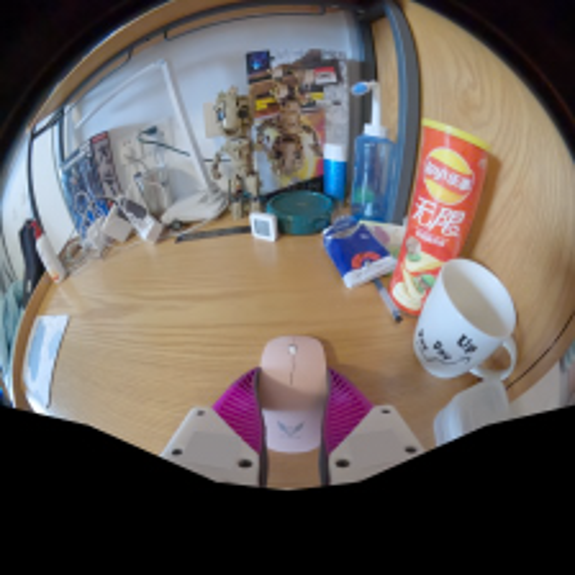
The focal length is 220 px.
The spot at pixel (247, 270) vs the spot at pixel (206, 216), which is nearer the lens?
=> That's the spot at pixel (247, 270).
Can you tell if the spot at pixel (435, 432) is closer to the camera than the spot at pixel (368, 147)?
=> Yep
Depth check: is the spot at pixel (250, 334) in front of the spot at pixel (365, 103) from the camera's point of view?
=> Yep
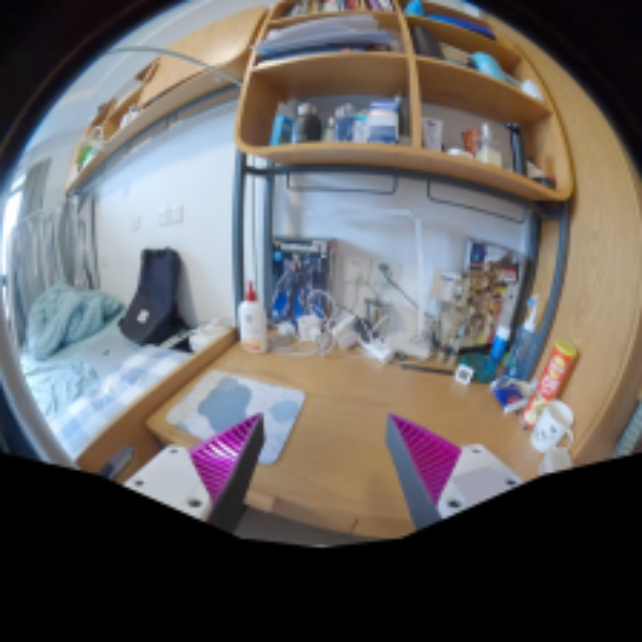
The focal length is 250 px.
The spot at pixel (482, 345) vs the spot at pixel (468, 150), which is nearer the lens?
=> That's the spot at pixel (468, 150).
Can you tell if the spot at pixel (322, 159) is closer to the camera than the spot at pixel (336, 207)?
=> Yep
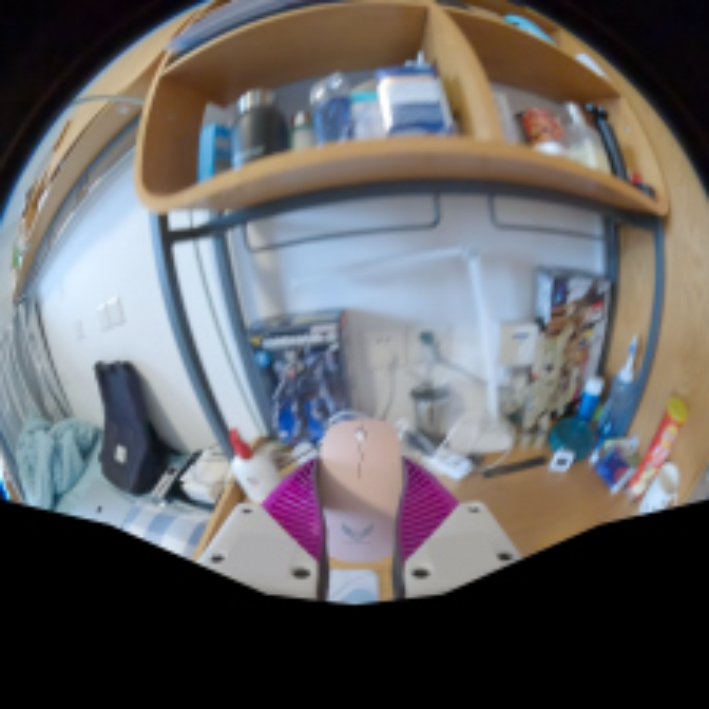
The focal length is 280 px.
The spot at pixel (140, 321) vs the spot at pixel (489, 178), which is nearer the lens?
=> That's the spot at pixel (489, 178).
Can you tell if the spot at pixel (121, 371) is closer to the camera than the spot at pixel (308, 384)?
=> Nope
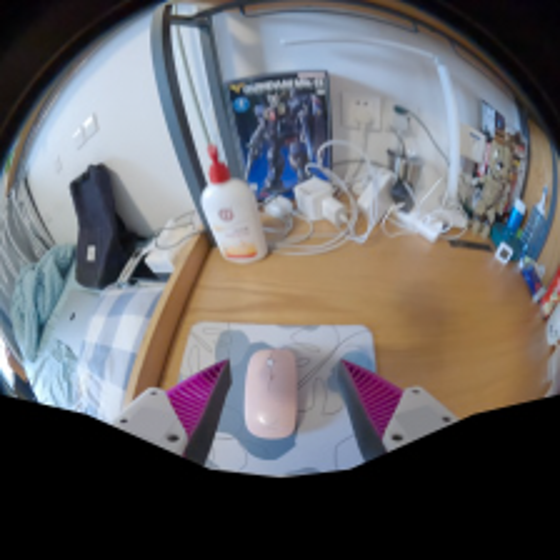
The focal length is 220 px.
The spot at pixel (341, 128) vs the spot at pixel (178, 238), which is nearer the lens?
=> That's the spot at pixel (341, 128).
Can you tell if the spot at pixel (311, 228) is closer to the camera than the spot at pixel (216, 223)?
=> Nope
